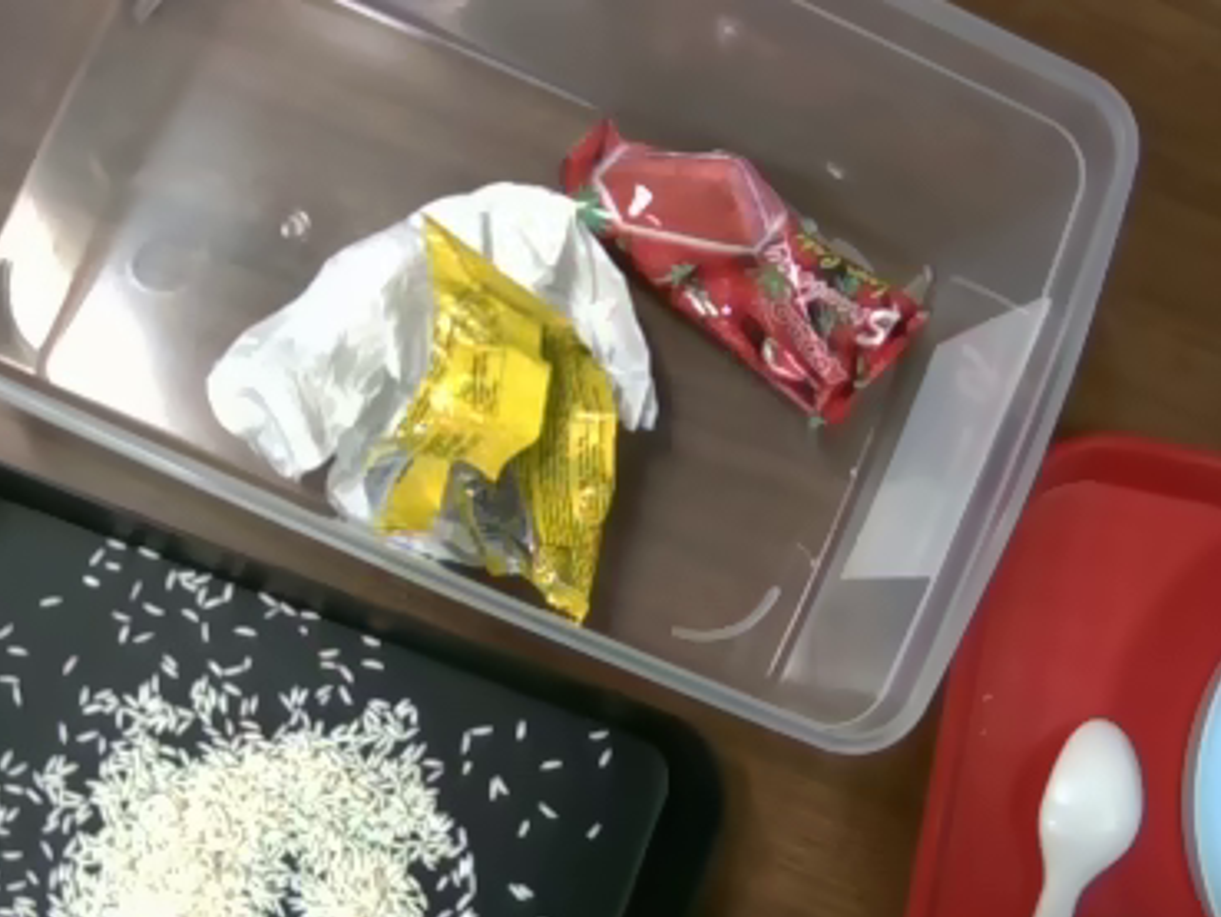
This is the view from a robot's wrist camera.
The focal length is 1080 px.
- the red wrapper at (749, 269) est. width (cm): 4.5
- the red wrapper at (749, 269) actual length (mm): 120
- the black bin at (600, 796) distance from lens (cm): 34.7
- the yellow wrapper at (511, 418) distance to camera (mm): 304
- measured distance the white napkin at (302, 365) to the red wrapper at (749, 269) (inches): 5.5
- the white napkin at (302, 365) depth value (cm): 31.8
